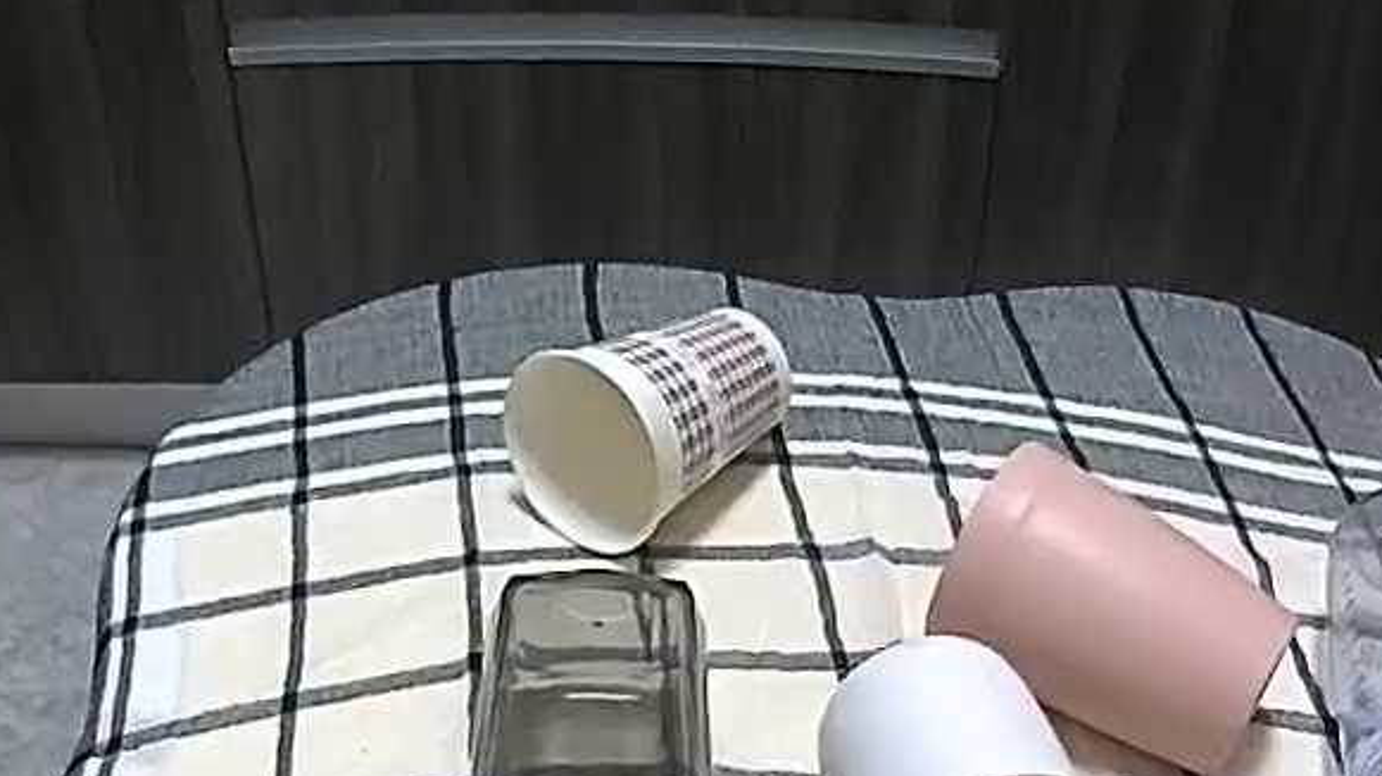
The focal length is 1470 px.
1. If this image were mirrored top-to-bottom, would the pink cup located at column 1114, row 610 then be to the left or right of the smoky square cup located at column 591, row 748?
right
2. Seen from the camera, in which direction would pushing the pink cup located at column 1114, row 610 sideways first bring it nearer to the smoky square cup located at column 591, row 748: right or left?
left
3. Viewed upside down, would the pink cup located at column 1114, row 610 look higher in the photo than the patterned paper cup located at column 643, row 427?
yes
